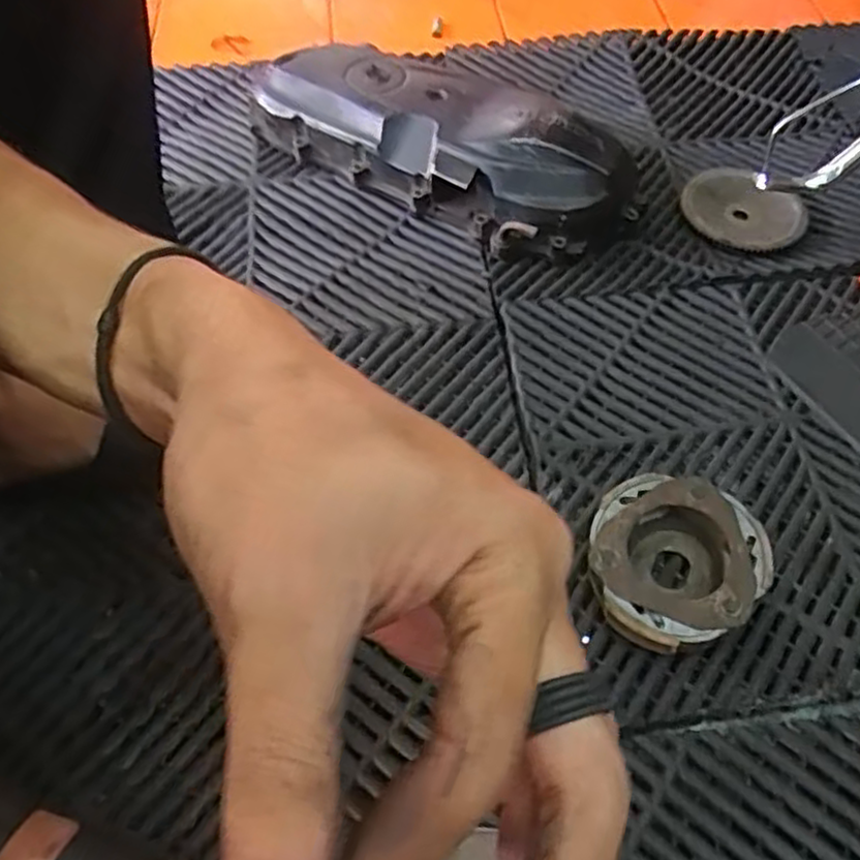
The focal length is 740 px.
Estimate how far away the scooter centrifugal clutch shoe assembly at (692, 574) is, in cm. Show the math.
Endpoints: (587, 562), (774, 562)
Real span ≈ 12.3 cm
Span in the image = 774 − 587 = 187 px
Depth = focal length × real span ÷ span in the image = 740 × 12.3 ÷ 187 = 48.7 cm
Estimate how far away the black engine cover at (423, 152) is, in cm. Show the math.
Endpoints: (275, 59), (619, 231)
Real span ≈ 35.9 cm
Span in the image = √((619 − 275)² + (231 − 59)²) = 385 px
Depth = focal length × real span ÷ span in the image = 740 × 35.9 ÷ 385 = 69.0 cm
